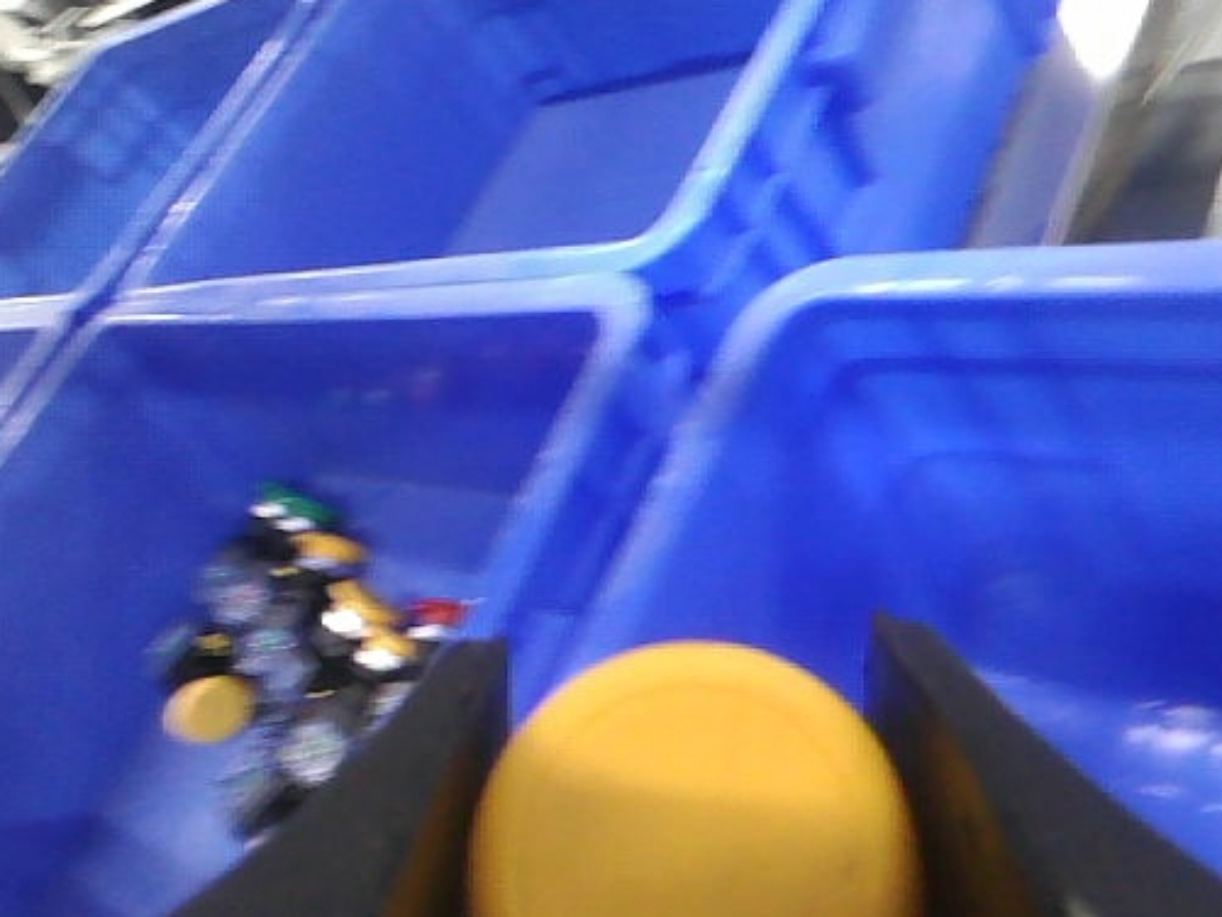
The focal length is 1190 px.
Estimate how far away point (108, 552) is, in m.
0.618
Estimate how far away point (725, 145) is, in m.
0.397
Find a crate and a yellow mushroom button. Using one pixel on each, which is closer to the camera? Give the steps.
Crate: at (1147, 471), depth ≈ 32.9 cm
Yellow mushroom button: at (691, 835), depth ≈ 9.4 cm
Comparison: 9.4 < 32.9
Closer to the camera: yellow mushroom button
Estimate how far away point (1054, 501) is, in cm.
36.6
